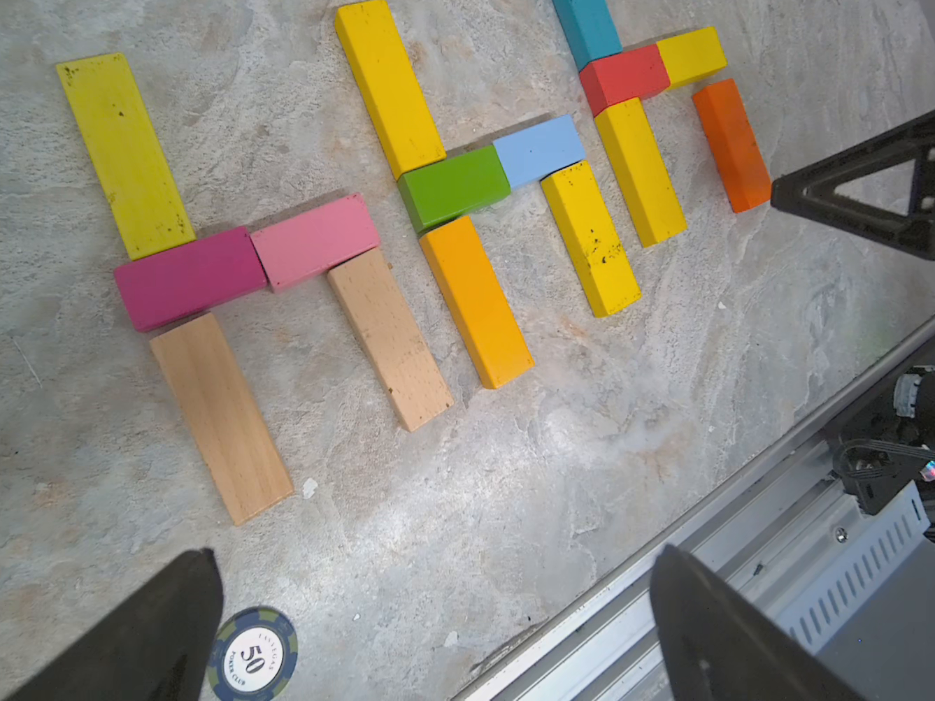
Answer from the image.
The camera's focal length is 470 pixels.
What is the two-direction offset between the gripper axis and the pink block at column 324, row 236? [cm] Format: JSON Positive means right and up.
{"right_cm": -5.9, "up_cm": 0.6}
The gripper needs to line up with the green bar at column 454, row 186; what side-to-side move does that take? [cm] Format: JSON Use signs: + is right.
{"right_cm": 1.0}
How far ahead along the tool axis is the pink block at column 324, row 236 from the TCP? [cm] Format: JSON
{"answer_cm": 17.0}
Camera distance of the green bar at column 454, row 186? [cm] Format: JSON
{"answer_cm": 27.0}
